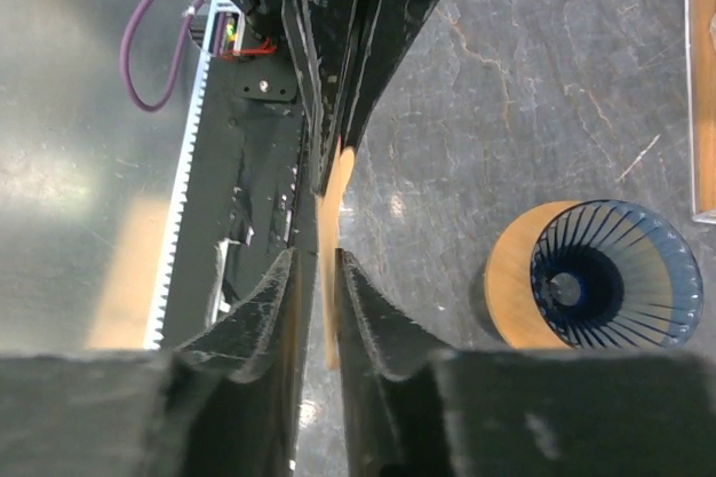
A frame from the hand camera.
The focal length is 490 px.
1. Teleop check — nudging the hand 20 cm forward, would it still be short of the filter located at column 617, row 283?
Nope
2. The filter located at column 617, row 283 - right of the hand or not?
Yep
